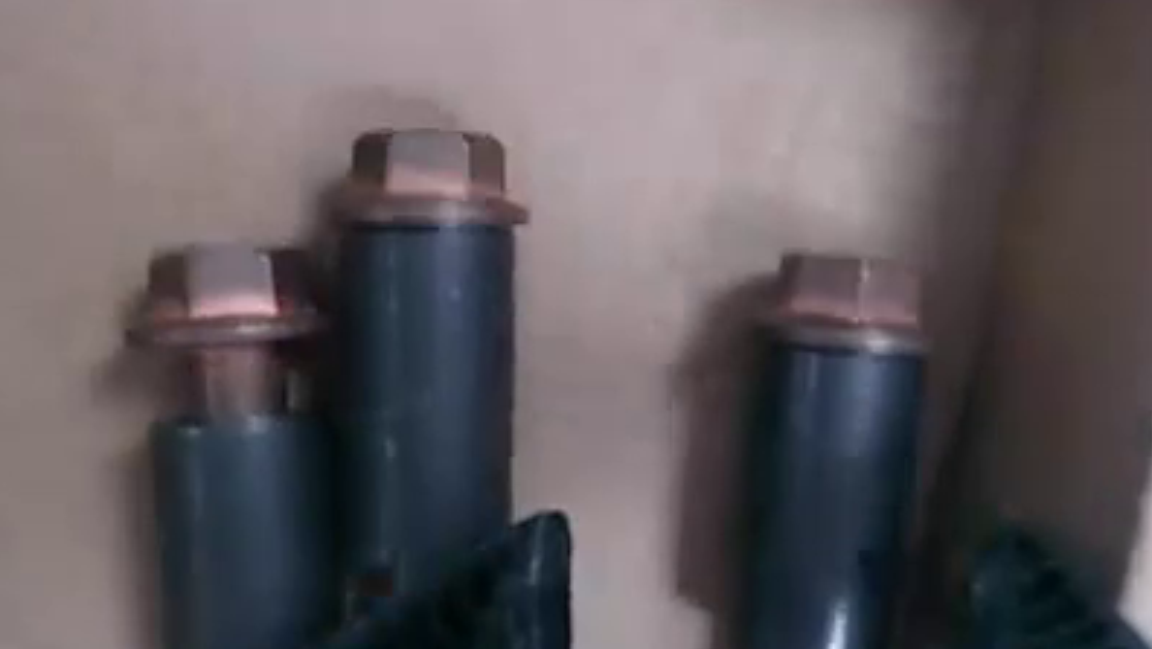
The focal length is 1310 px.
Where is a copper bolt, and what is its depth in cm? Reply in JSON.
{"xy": [228, 307], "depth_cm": 13.4}
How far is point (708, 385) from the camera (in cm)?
15.4
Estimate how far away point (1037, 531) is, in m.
0.14
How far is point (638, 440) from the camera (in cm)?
15.3
